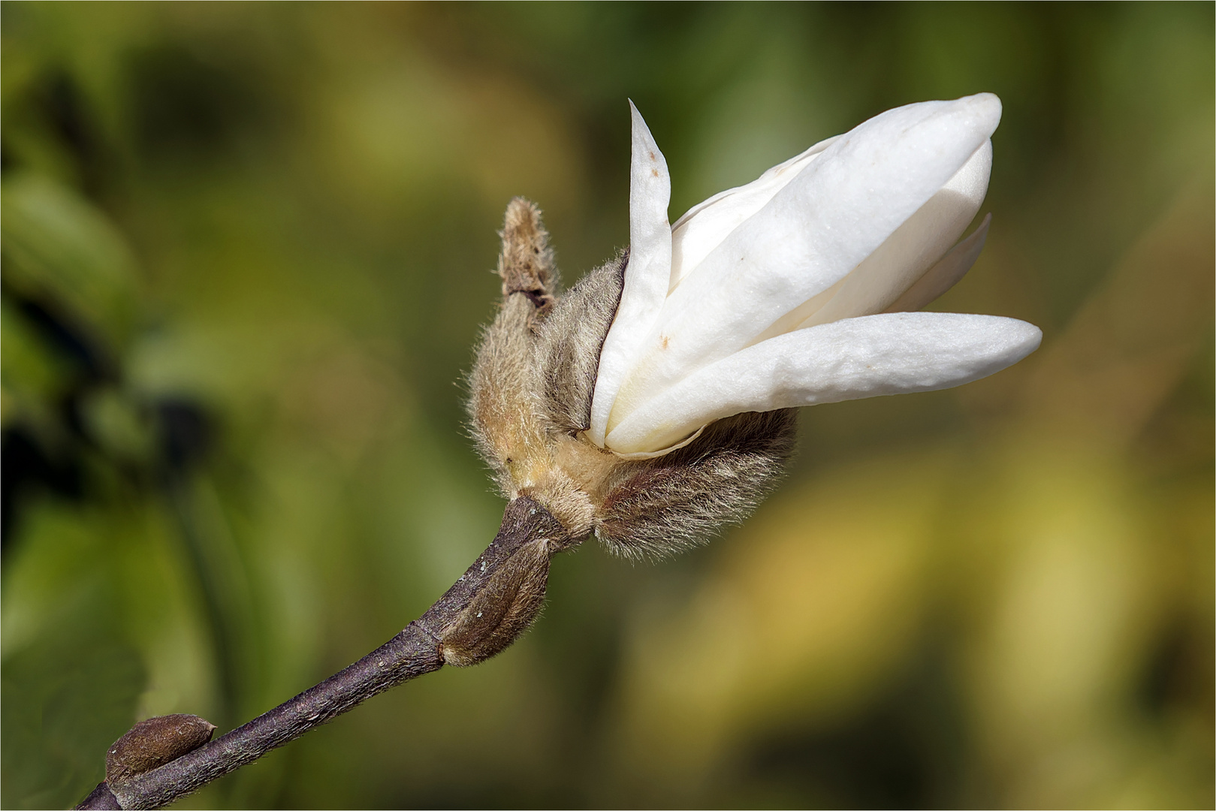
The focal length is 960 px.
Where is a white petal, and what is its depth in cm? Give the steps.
Location: (829, 371)
Edge pixels: (611, 433), (1033, 327)
Span in the image = sqrt((1033 - 611)^2 + (433 - 327)^2) = 435 px
Real span ≈ 3.1 cm
Distance from the camera = focal length * real span / span in the image = 960 * 3.1 / 435 = 6.8 cm
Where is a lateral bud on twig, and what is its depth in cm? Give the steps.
Location: (499, 587)
Edge pixels: (445, 663), (550, 514)
Span in the image = sqrt((550 - 445)^2 + (663 - 514)^2) = 182 px
Real span ≈ 1.4 cm
Distance from the camera = focal length * real span / span in the image = 960 * 1.4 / 182 = 7.4 cm
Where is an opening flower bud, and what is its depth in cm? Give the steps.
Location: (737, 327)
Edge pixels: (494, 463), (990, 167)
Span in the image = sqrt((990 - 494)^2 + (463 - 167)^2) = 578 px
Real span ≈ 4.5 cm
Distance from the camera = focal length * real span / span in the image = 960 * 4.5 / 578 = 7.5 cm
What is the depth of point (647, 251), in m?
0.074
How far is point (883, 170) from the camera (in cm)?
6.5
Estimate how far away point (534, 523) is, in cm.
7.9
